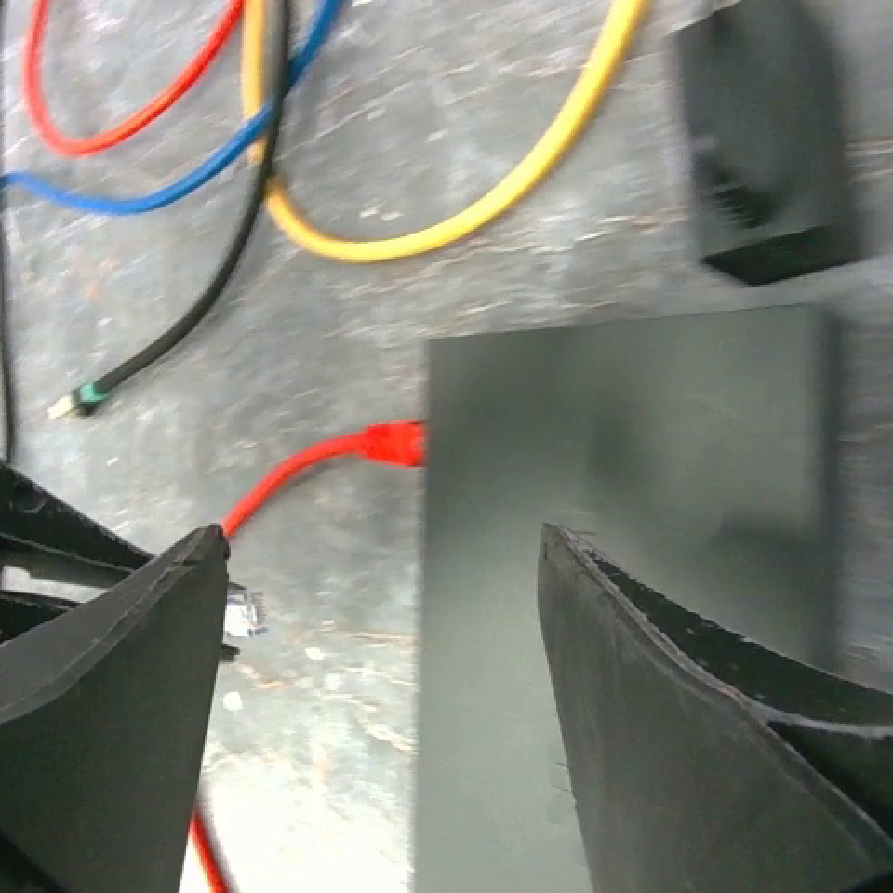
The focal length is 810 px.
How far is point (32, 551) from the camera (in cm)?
20.8
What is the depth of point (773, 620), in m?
0.157
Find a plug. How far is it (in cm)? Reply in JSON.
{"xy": [756, 54], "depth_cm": 15.2}
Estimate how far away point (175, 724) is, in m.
0.111
